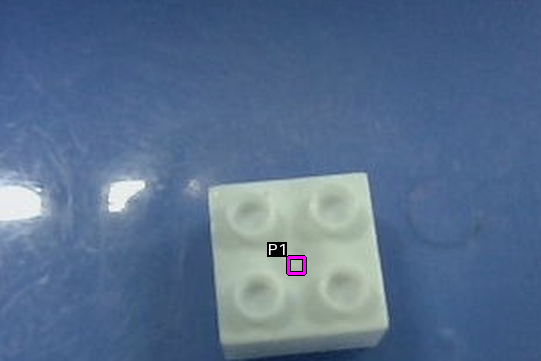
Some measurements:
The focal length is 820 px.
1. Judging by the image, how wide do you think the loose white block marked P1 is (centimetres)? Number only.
3.1
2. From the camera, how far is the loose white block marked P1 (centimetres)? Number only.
15.6
